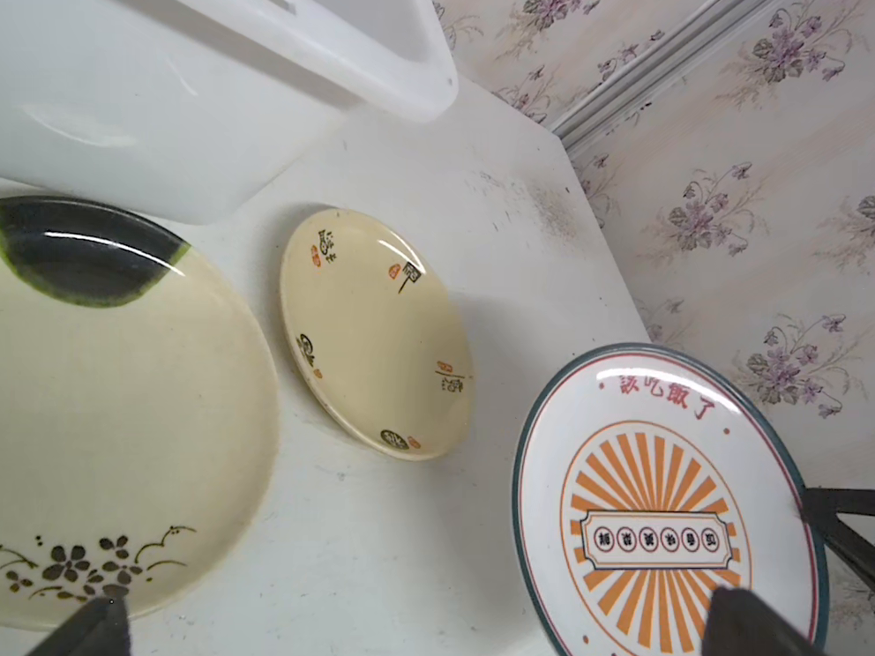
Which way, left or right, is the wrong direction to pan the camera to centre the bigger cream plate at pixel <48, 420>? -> right
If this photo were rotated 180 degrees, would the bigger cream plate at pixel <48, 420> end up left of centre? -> no
